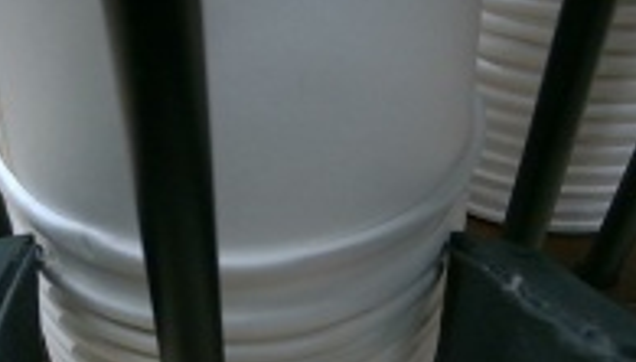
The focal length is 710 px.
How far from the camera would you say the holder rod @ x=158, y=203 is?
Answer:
5.4 cm.
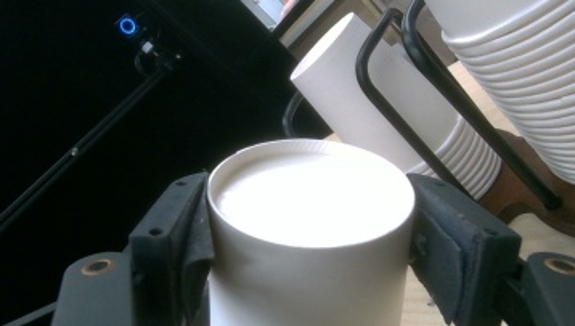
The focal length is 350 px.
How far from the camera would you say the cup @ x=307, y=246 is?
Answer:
7.1 cm.
